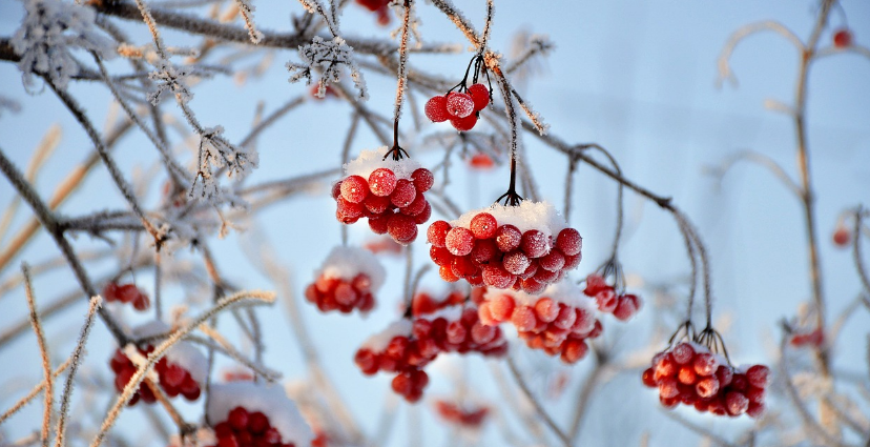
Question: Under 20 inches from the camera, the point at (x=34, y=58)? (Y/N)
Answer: Y

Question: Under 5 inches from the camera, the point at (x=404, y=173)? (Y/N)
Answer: N

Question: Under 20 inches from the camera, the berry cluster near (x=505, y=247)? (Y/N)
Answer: Y

